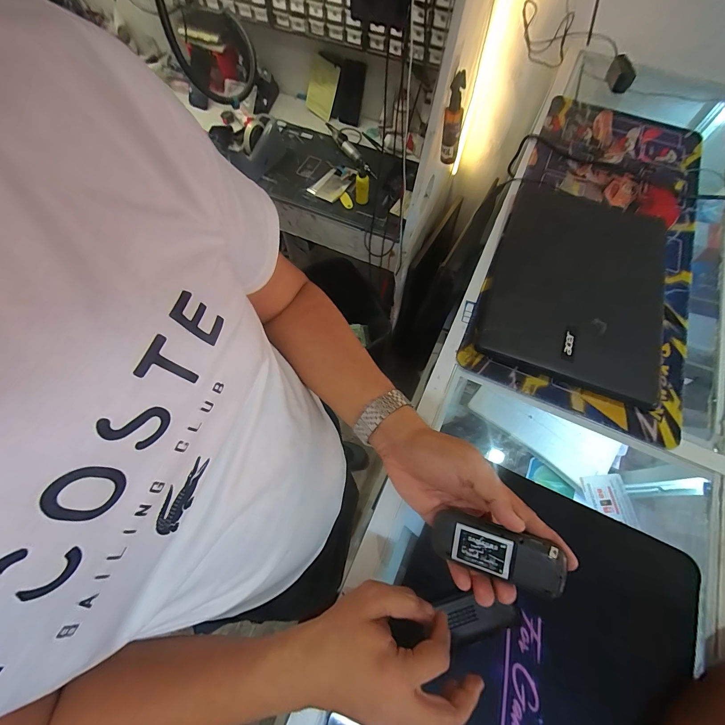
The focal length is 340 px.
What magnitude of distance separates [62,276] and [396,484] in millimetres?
290

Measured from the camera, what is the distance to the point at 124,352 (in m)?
0.175

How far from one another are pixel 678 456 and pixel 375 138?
1.148m

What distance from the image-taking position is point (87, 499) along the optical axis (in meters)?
0.178

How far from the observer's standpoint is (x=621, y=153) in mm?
638

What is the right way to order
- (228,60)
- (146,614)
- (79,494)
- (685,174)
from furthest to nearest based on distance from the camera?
(228,60) → (685,174) → (146,614) → (79,494)

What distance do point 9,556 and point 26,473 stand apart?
0.041 meters

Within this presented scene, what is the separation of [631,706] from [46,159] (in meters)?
0.630

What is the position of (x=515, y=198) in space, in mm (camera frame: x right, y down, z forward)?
(272, -290, 595)

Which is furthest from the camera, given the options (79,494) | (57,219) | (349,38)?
(349,38)

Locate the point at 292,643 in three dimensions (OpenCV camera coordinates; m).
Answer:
(-0.060, 0.239, 0.285)

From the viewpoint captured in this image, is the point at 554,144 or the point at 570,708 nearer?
the point at 570,708

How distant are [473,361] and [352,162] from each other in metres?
0.857

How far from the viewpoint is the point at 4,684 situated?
0.173 metres

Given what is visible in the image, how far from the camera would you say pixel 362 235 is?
0.954m

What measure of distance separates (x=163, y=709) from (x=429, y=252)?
1.300 metres

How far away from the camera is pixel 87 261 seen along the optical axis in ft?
0.521

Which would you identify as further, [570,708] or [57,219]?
[570,708]

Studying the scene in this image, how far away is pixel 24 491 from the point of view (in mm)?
154

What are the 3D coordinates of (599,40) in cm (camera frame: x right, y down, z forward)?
(56.2, -76.4, 79.5)

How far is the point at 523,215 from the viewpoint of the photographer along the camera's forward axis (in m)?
0.580

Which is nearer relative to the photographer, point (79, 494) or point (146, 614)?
point (79, 494)

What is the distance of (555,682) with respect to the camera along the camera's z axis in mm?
353
